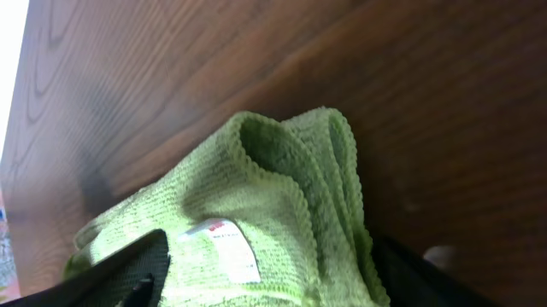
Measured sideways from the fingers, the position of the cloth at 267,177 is 0.1 cm to the left.
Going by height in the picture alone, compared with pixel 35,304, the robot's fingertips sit higher.
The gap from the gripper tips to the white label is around 2.4 cm.
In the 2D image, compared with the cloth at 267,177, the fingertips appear lower.
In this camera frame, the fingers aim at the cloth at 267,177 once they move up.
